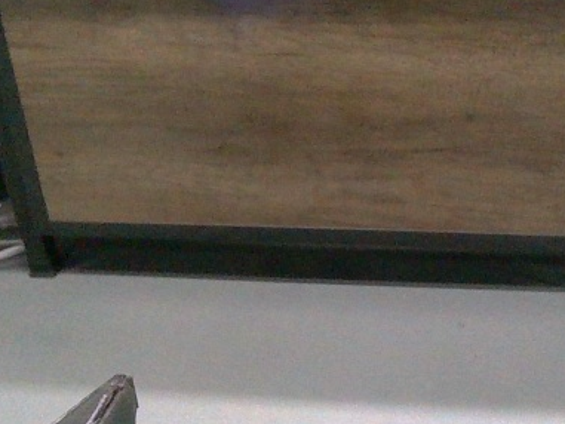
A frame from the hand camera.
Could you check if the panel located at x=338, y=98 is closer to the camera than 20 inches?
No.
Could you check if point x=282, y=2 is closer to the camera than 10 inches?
No.
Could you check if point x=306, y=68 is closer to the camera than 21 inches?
No.
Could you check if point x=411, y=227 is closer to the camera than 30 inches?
No.
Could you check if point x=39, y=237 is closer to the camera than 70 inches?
Yes.
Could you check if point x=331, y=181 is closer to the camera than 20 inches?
No.
